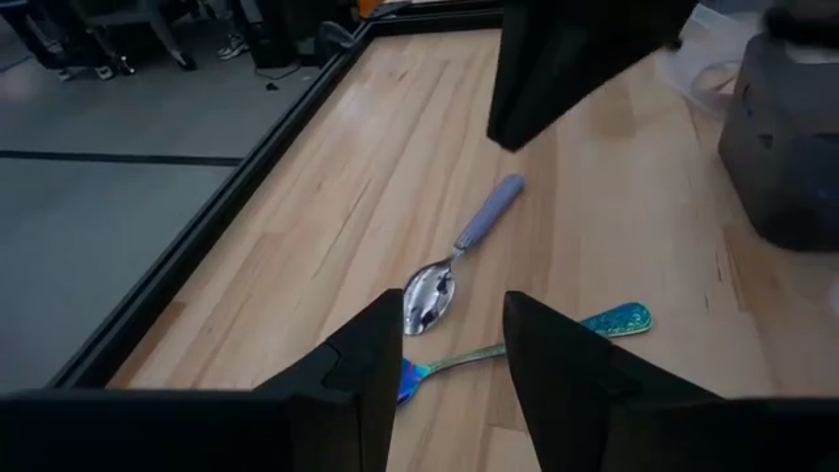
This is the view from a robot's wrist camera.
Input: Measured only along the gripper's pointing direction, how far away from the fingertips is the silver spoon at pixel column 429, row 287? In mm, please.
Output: About 166 mm.
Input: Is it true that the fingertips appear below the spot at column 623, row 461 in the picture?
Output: No.
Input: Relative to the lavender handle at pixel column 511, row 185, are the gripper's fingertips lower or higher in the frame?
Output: Lower.
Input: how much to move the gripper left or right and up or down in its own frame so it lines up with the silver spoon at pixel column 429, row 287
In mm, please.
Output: Left: 6 mm; down: 75 mm.
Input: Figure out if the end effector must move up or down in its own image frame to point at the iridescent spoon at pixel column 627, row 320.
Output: Down.
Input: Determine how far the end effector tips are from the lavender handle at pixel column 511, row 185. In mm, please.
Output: About 248 mm.
